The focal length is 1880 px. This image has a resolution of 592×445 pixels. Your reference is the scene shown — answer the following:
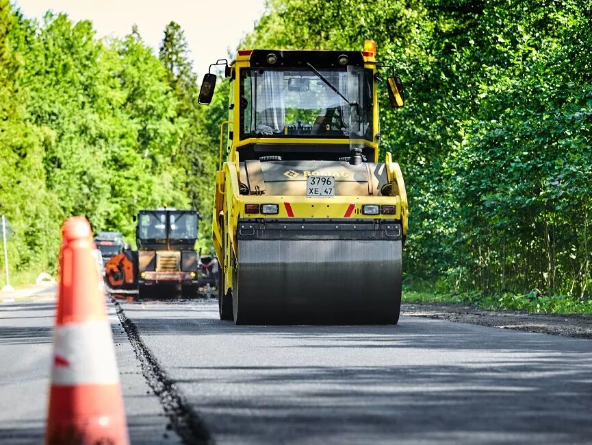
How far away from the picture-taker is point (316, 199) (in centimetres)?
2393

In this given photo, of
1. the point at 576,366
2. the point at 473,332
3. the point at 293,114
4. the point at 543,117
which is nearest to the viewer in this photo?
the point at 576,366

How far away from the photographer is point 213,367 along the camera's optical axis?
48.9 feet

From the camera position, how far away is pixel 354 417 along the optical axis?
10.3 meters

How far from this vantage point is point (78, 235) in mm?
8546

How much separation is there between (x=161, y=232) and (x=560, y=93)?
28659 millimetres

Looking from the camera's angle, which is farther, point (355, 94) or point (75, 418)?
point (355, 94)

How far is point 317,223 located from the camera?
932 inches

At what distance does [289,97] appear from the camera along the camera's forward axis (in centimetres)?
2677

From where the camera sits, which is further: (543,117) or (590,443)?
(543,117)

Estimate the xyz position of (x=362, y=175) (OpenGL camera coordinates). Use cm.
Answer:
(88, 62, -2505)

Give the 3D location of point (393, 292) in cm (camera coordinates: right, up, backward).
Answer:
(123, -88, -2388)

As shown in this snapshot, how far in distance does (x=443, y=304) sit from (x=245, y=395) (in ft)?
96.2

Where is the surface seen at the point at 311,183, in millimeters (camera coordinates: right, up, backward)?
(193, 501, -24208)

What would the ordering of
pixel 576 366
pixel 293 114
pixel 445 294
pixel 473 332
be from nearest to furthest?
pixel 576 366
pixel 473 332
pixel 293 114
pixel 445 294

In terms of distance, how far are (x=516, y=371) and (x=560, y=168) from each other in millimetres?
18043

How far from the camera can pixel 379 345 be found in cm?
1827

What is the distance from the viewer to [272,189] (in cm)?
2439

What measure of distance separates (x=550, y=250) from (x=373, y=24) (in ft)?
86.5

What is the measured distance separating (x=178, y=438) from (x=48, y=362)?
8.31 meters

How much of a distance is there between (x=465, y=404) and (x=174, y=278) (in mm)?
44306

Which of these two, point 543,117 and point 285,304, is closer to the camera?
point 285,304

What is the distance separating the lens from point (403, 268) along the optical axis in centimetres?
5435
